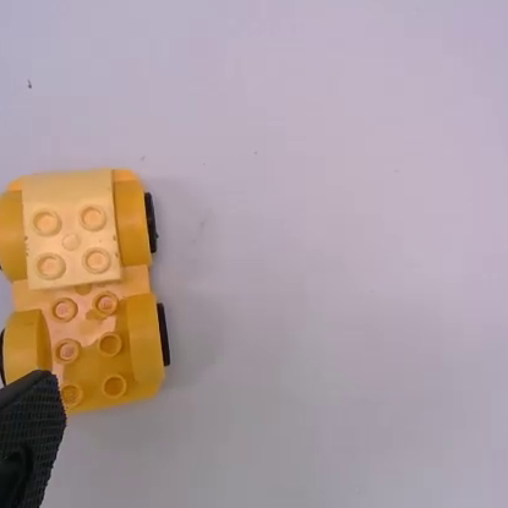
Would the tool's pointing direction hit within 3 cm of the wheel at (148,198)?
A. Yes
B. No
B. No
How far forward along the approach axis does the wheel at (148,198) sit relative to the gripper's fingertips?
A. 55.5 cm
B. 11.9 cm
C. 25.7 cm
B. 11.9 cm
